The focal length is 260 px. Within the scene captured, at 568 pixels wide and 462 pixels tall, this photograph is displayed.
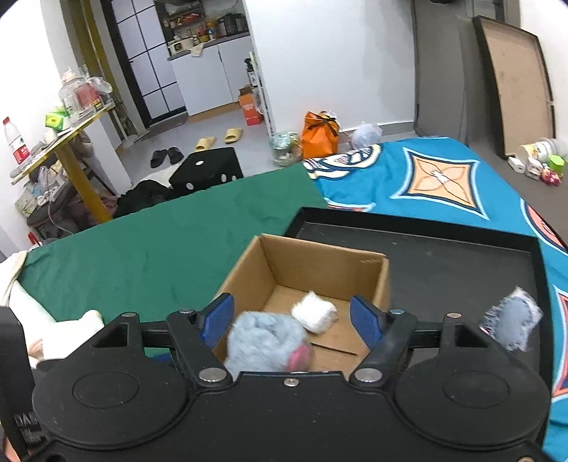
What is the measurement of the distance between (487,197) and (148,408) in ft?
1.815

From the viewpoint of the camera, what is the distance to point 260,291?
326 mm

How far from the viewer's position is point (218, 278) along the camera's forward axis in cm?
41.2

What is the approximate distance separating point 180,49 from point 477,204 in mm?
2645

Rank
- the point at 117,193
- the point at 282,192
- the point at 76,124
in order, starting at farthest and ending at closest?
1. the point at 117,193
2. the point at 76,124
3. the point at 282,192

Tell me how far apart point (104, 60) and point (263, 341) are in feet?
11.330

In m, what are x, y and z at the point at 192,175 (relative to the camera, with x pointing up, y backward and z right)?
(0.270, -1.132, -0.451)

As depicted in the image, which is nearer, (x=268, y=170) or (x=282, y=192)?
(x=282, y=192)

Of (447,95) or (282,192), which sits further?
(447,95)

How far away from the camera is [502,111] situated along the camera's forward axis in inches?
18.60

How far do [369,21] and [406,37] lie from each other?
0.828ft

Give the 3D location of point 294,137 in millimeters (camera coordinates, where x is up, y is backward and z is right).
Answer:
(527, -1362, 18)

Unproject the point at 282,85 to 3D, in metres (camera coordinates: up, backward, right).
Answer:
(0.797, -1.256, -0.051)

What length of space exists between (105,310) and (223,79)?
2415mm

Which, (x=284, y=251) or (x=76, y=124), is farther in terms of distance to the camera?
(x=76, y=124)

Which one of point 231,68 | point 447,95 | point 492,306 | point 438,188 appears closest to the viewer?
point 492,306

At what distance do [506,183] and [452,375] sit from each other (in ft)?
1.867

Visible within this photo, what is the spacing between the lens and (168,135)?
231.6cm

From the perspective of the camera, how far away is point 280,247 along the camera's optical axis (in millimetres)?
308

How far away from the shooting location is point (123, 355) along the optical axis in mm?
56

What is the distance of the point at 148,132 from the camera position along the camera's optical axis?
2.605 meters

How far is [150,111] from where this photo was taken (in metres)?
2.628

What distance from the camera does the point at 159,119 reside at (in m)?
2.736
